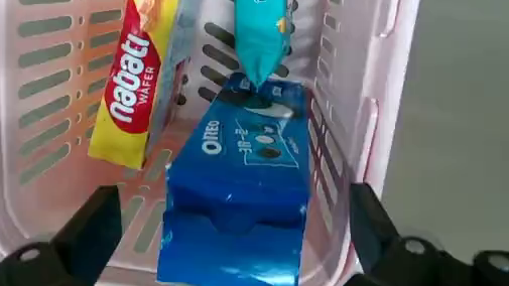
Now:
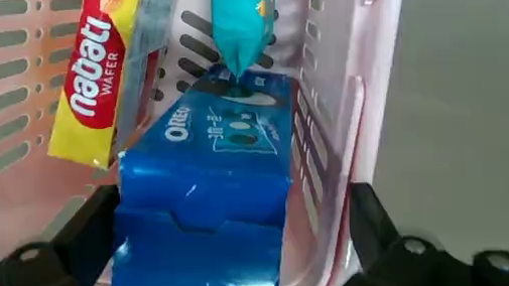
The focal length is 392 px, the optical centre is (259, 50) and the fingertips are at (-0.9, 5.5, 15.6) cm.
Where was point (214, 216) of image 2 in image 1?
[245, 220]
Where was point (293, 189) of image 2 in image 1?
[311, 195]
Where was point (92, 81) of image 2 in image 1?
[130, 91]
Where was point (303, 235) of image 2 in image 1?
[318, 233]
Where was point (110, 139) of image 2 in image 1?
[144, 143]
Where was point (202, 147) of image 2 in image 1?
[234, 160]
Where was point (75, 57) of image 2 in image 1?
[115, 70]
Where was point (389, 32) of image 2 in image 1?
[401, 64]
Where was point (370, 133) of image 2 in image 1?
[382, 148]
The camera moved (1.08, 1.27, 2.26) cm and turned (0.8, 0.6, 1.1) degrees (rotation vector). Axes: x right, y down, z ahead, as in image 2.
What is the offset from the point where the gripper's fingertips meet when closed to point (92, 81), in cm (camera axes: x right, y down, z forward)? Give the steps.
In image 1: (130, 91)
Lens distortion: small
Corrected for the turn = (130, 91) rotated by (-0.8, -0.6, -1.1) degrees = (126, 99)
Shift in x = 126 - 92 = 34 px
Pixels from centre = 126 - 259 = -133 px
Depth = (focal length * move right - pixels from centre * move ahead) / shift = (392 * 1.08 - (-133) * 2.26) / 34 = (423.36 - (-300.58)) / 34 = 723.94 / 34 = 21.3 cm
Right of the camera = (x - centre x) * depth / focal length = (92 - 259) * 21.3 / 392 = -9.1 cm
Down from the camera = (y - centre y) * depth / focal length = (81 - 50) * 21.3 / 392 = 1.7 cm
Offset = (right, down, depth) - fingertips = (-9.1, 1.7, 21.3) - (-0.9, 5.5, 15.6) = (-8.2, -3.8, 5.7) cm
Between the fingers? no
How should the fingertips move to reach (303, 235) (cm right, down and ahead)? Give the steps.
In image 1: (318, 233)
Lens distortion: small
Corrected for the turn = (318, 233) rotated by (-0.8, -0.6, -1.1) degrees = (318, 238)
Shift in x = 318 - 303 = 15 px
Pixels from centre = 318 - 259 = 59 px
Depth = (focal length * move right - pixels from centre * move ahead) / shift = (392 * 1.08 - 59 * 2.26) / 15 = (423.36 - 133.34) / 15 = 290.02 / 15 = 19.3 cm
Right of the camera = (x - centre x) * depth / focal length = (303 - 259) * 19.3 / 392 = 2.2 cm
Down from the camera = (y - centre y) * depth / focal length = (235 - 50) * 19.3 / 392 = 9.1 cm
Offset = (right, down, depth) - fingertips = (2.2, 9.1, 19.3) - (-0.9, 5.5, 15.6) = (3.1, 3.6, 3.7) cm
Between the fingers? no
